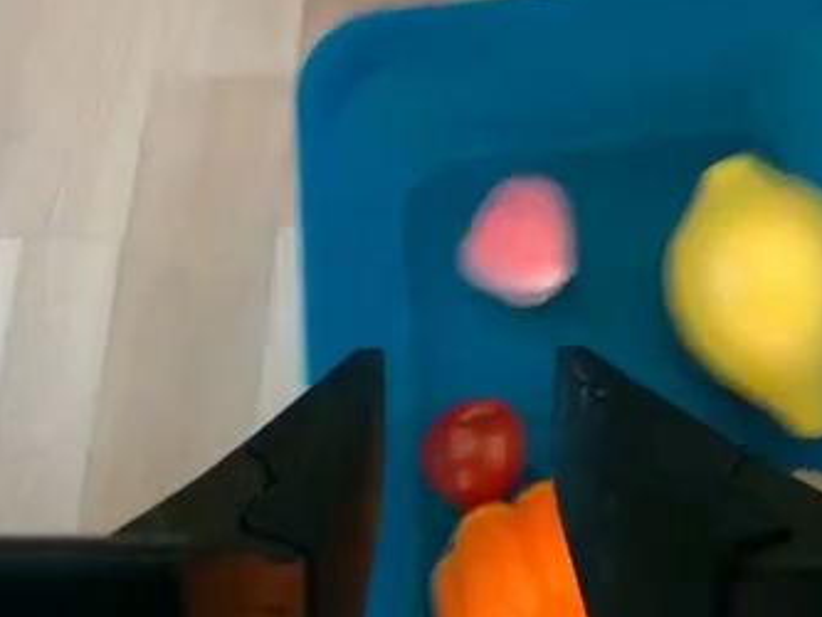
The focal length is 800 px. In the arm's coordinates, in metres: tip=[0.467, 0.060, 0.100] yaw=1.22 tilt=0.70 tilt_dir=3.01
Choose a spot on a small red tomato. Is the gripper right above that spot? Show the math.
Small red tomato: at (472, 447)
Spot straight below the gripper: (507, 440)
Offset right in the image ≈ -0.008 m
Offset up in the image ≈ -0.002 m
Image right, in the arm's axes = (cos(yaw), sin(yaw)) = (cos(1.22), sin(1.22)) = (0.344, 0.939)
Image up, in the arm's axes = (-sin(yaw), cos(yaw)) = (-0.939, 0.344)
Move = offset right × image right + offset up × image up = -0.008 × (0.344, 0.939) + (-0.002) × (-0.939, 0.344) = (-0.001, -0.008) m
Goal = tip + move = (0.467, 0.060) + (-0.001, -0.008) = (0.466, 0.052) m
Distance to move = √((-0.001)² + (-0.008)²) = 0.008 m
Lined up (within 0.02 m)? 0.008 < 0.02, so yes
